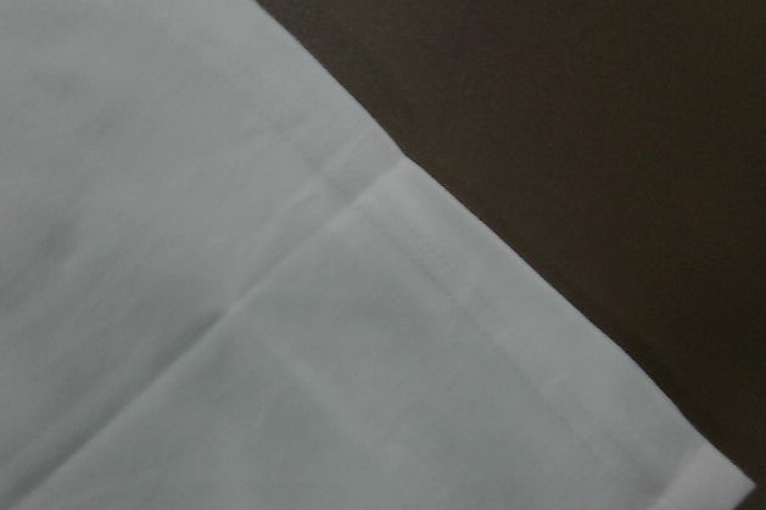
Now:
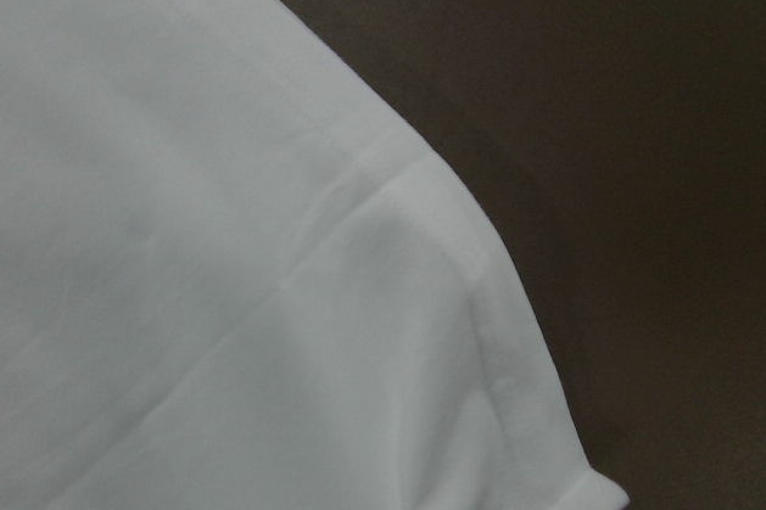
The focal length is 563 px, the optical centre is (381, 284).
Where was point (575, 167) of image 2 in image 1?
[602, 220]
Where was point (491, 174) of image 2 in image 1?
[506, 223]
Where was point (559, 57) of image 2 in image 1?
[587, 95]
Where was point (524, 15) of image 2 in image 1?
[548, 46]
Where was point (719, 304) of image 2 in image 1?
out of view
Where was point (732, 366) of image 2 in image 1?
out of view
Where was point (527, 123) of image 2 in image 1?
[549, 167]
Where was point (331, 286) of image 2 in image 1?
[315, 345]
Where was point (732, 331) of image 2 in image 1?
out of view
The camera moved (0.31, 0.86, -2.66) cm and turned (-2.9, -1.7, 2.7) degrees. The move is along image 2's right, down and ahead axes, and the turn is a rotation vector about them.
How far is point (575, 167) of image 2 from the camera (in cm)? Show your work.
Same point in image 1: (602, 220)
Lens distortion: small
With the camera's turn undone = (602, 220) rotated by (2.9, 1.7, -2.7) degrees = (619, 179)
Parallax in x = 619 - 575 = 44 px
Pixels from centre = 619 - 381 = 238 px
Depth = (focal length × move right - pixels from centre × move ahead) / parallax = (563 × 0.31 - 238 × (-2.66)) / 44 = (174.53 - (-633.08)) / 44 = 807.61 / 44 = 18.4 cm
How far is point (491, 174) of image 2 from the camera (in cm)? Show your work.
Same point in image 1: (506, 223)
Lens distortion: small
With the camera's turn undone = (506, 223) rotated by (2.9, 1.7, -2.7) degrees = (521, 187)
Parallax in x = 521 - 491 = 30 px
Pixels from centre = 521 - 381 = 140 px
Depth = (focal length × move right - pixels from centre × move ahead) / parallax = (563 × 0.31 - 140 × (-2.66)) / 30 = (174.53 - (-372.4)) / 30 = 546.93 / 30 = 18.2 cm
